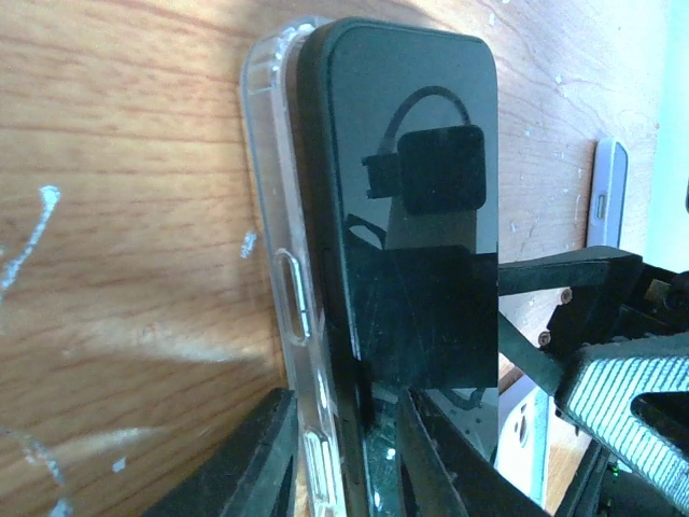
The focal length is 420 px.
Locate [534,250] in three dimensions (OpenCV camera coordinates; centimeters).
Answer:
(10.4, -0.5, 22.5)

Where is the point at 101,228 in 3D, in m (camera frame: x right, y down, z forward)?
(-0.037, -0.005, 0.065)

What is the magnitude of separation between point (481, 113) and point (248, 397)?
0.298 feet

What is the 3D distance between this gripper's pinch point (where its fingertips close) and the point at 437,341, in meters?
0.030

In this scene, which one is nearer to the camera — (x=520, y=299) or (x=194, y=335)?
(x=194, y=335)

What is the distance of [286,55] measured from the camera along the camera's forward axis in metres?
0.082

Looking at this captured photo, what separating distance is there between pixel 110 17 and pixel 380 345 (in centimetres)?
7.7

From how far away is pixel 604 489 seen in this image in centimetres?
42.6

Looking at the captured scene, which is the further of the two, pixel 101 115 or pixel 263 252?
pixel 263 252

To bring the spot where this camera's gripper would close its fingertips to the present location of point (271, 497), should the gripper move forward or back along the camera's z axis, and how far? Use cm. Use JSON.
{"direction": "back", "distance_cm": 2.2}

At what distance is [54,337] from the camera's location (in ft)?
0.201

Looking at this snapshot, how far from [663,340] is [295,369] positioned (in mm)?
85

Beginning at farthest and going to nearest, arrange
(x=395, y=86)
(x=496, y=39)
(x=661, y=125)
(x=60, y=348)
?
(x=661, y=125), (x=496, y=39), (x=395, y=86), (x=60, y=348)

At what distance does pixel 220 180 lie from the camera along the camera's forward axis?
79 millimetres

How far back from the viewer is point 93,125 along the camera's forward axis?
62 mm

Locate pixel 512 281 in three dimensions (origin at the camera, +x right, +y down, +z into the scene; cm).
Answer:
(6.1, 0.8, 15.0)

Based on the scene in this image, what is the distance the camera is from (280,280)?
0.089 m

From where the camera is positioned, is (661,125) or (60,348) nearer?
(60,348)

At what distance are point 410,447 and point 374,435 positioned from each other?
0.060ft

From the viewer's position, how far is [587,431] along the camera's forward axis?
9.7 cm

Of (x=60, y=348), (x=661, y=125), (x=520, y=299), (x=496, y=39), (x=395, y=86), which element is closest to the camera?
(x=60, y=348)

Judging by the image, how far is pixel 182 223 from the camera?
0.245 ft

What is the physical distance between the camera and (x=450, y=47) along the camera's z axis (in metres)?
0.099

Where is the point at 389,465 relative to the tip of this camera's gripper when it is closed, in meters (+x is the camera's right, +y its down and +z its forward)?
(0.010, 0.014, 0.005)

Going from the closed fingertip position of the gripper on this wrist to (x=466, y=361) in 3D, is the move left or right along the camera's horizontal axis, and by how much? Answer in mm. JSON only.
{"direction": "right", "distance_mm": 34}

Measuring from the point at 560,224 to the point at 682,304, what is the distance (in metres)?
0.119
